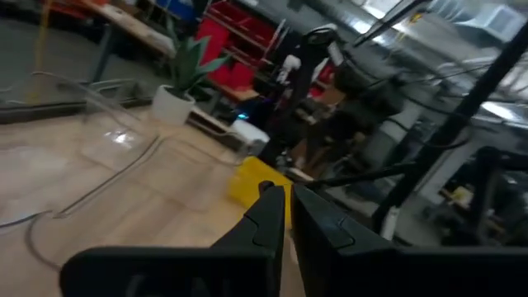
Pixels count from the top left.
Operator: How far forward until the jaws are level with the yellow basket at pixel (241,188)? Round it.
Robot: 0.38m
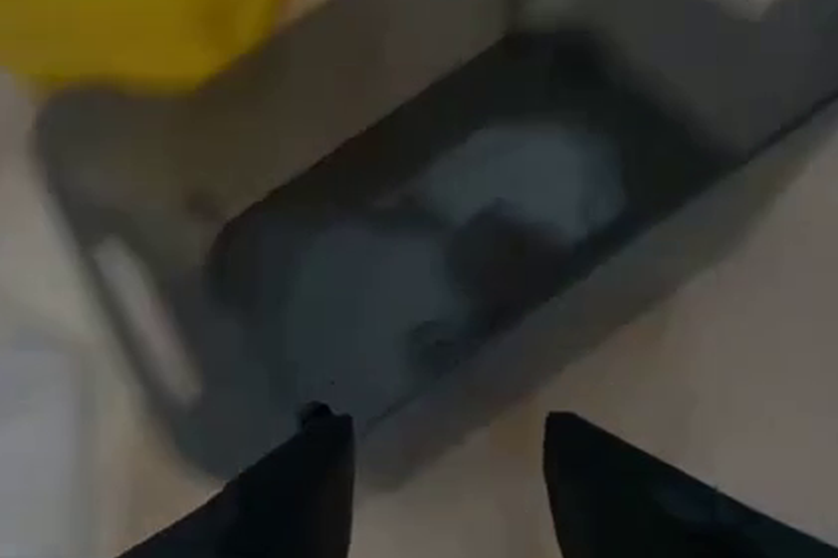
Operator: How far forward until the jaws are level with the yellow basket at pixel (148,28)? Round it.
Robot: 0.16m
